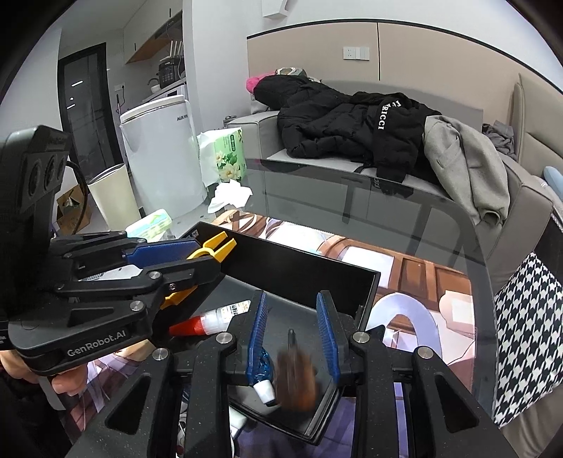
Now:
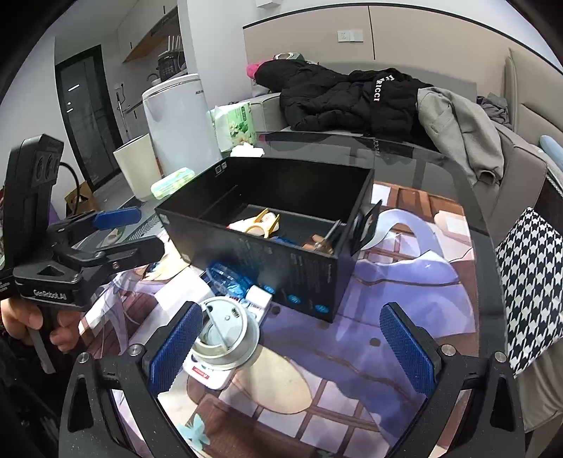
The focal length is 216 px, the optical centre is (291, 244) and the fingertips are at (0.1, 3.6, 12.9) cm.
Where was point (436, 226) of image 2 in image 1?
[440, 315]
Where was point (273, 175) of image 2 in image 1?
[256, 252]
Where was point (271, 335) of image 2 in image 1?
[247, 448]
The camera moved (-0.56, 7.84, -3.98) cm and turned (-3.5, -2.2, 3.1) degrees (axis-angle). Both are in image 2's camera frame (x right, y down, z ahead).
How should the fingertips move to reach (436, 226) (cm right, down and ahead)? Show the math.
Match in image 1: (440, 315)
Lens distortion: too large to triangulate
Depth by eye ≈ 22.1 cm
Right of the camera ≈ 17.7 cm
Down from the camera ≈ -2.3 cm
From the fingertips = (right, down, depth) − fingertips = (17.7, -2.3, 22.1) − (0.1, 3.6, 12.9) = (17.6, -5.9, 9.2) cm
If I closed now, would that point be between the fingertips? no
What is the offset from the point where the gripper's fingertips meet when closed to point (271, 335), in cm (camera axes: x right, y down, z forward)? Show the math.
Match in image 1: (247, 448)
Lens distortion: too large to triangulate
Depth by eye ≈ 15.5 cm
Right of the camera ≈ -1.5 cm
Down from the camera ≈ 7.0 cm
From the fingertips = (right, down, depth) − fingertips = (-1.5, 7.0, 15.5) − (0.1, 3.6, 12.9) = (-1.6, 3.4, 2.6) cm
If I closed now, would that point be between the fingertips? no
